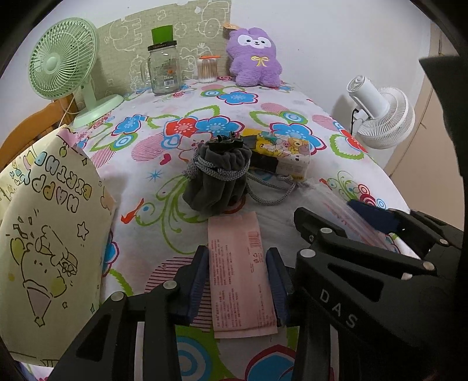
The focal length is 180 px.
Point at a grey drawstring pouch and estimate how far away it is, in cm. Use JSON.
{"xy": [218, 167], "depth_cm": 11.5}
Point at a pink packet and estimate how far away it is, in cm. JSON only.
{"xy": [242, 308], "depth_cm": 9.7}
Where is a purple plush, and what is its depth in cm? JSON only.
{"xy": [252, 50], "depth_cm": 32.6}
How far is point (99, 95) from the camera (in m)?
0.389
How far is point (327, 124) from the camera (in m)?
0.266
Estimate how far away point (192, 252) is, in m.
0.129
